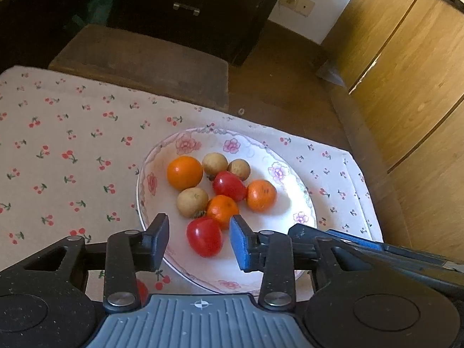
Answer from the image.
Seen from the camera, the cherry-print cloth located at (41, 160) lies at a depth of 23.2 cm.
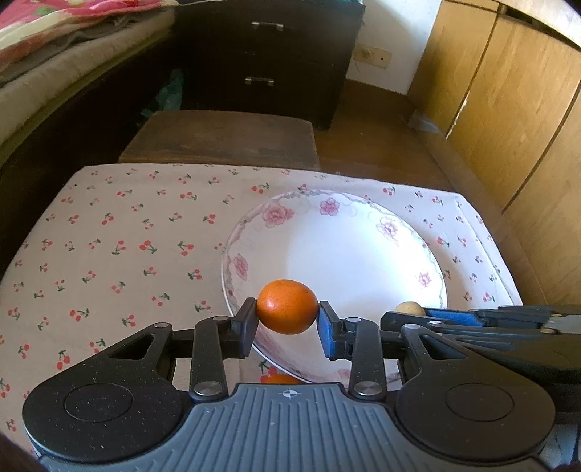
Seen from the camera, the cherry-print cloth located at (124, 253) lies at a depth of 21.5 cm.
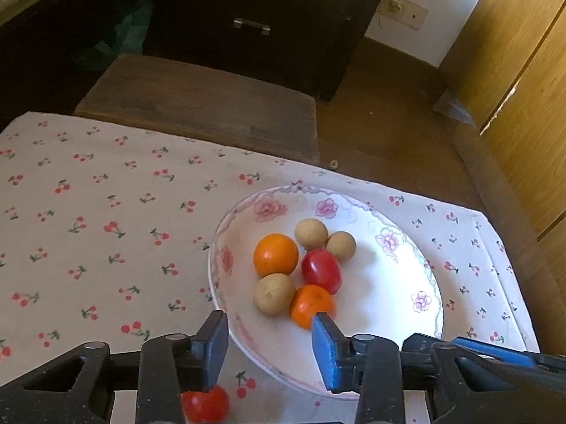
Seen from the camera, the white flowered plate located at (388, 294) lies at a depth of 30.0 cm.
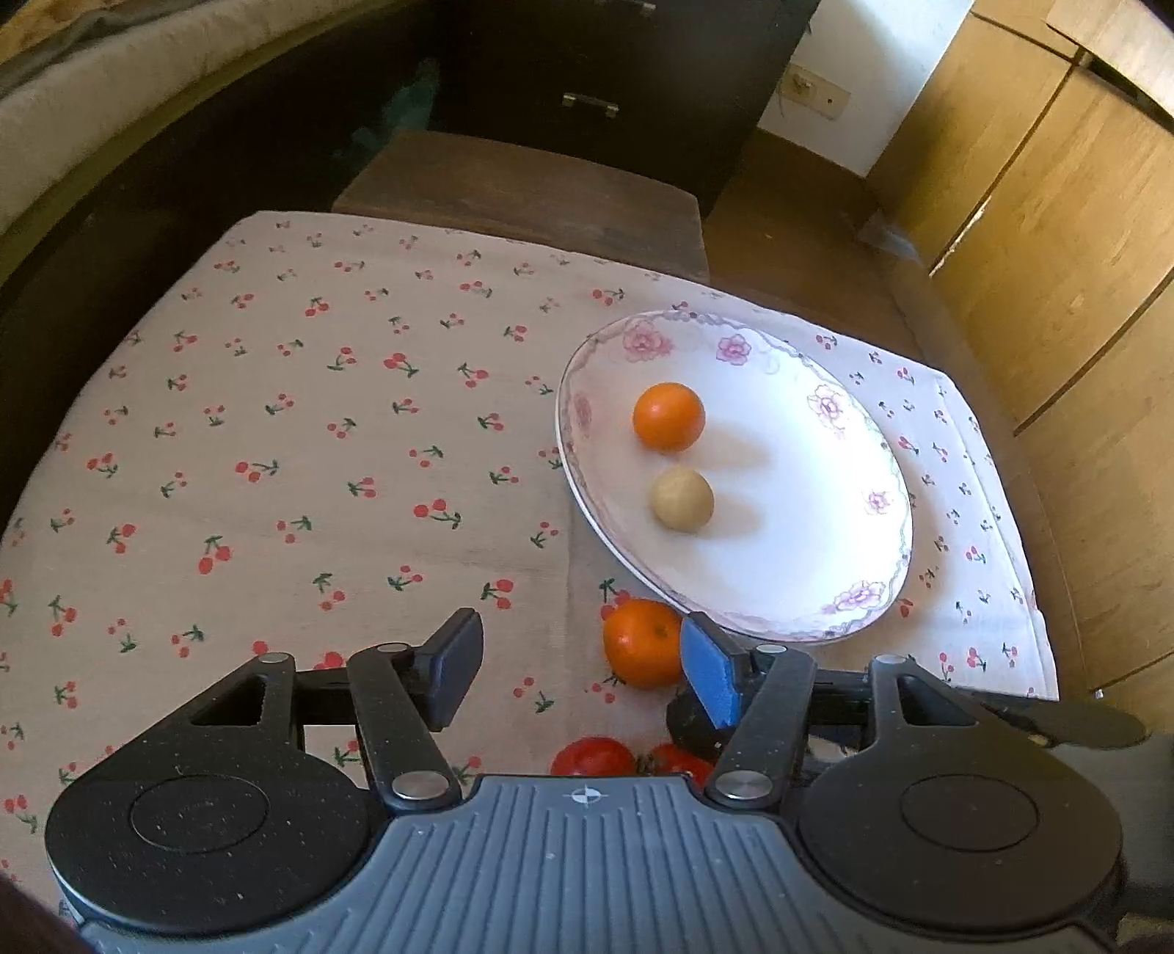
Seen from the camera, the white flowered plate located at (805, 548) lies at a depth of 24.9 cm.
